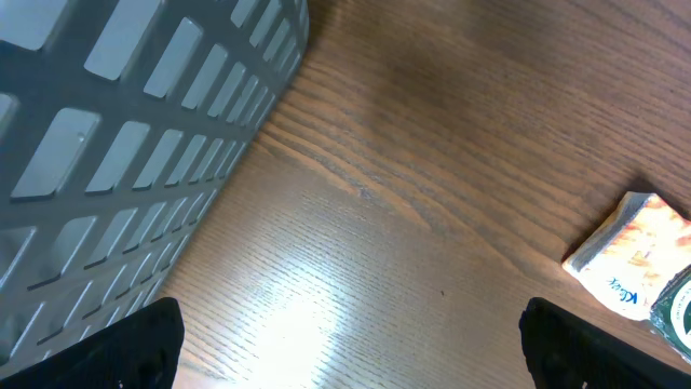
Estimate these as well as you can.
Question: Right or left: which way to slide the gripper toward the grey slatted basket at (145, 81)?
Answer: left

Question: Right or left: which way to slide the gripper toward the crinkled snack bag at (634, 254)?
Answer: right

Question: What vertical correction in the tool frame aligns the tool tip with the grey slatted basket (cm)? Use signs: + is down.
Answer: -5.5

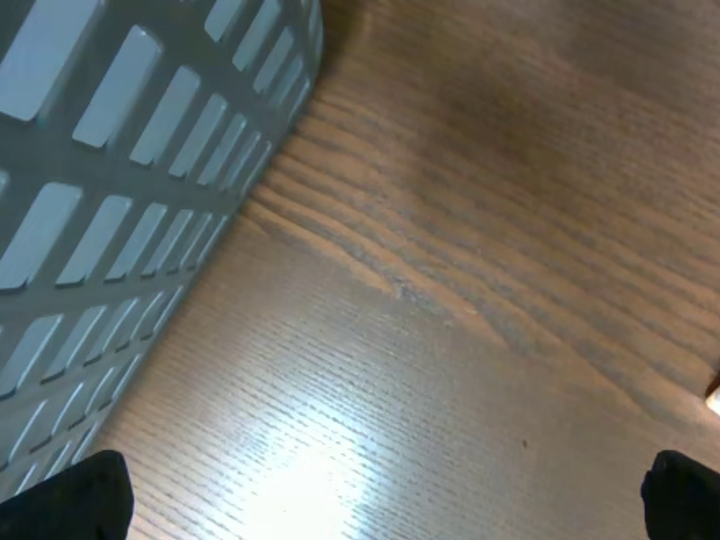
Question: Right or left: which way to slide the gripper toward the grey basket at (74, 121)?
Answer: left

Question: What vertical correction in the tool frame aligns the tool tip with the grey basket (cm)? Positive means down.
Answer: -5.6

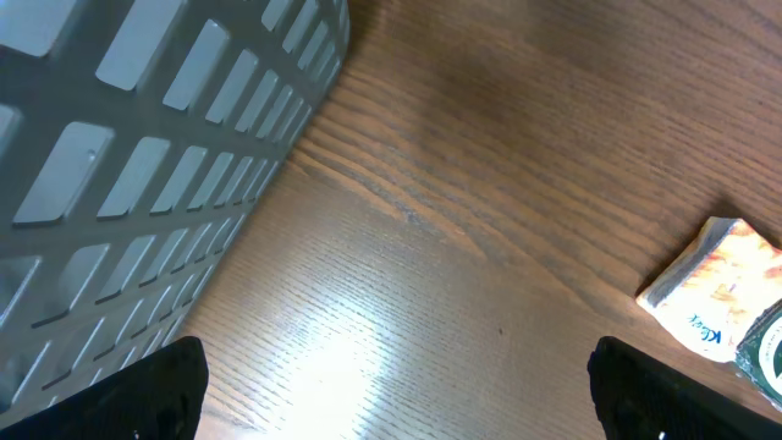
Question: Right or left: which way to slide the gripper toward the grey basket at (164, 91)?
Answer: left

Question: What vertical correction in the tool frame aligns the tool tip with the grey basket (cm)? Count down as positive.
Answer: -5.6

